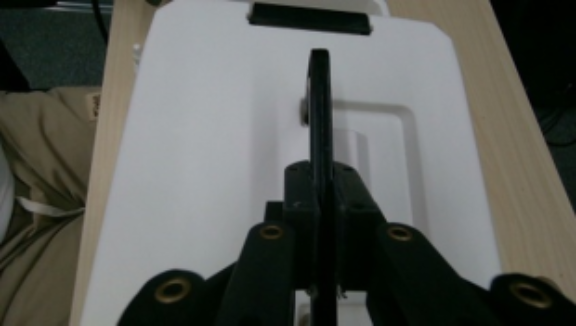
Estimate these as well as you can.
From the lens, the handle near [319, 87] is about 12 cm away.
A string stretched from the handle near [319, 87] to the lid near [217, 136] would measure 7 cm.
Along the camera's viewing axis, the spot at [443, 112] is 19 cm out.
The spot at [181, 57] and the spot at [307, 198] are 14 cm apart.
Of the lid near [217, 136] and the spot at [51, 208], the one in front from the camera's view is the lid near [217, 136].
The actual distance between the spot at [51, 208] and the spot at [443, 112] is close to 48 cm.
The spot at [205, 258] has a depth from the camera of 14 cm.
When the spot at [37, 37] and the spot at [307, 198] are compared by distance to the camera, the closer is the spot at [307, 198].
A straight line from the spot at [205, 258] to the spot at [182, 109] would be 9 cm long.
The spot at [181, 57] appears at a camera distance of 18 cm.
